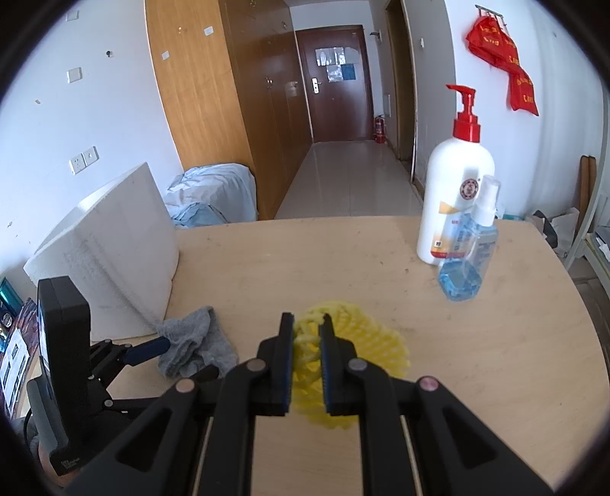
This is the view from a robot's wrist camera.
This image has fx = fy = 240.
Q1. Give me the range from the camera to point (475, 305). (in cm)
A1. Close to 19.3 centimeters.

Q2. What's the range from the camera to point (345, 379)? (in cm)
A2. It's 7.2 centimeters away.

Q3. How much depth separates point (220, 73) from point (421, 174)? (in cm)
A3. Around 72.4 centimeters, I think.

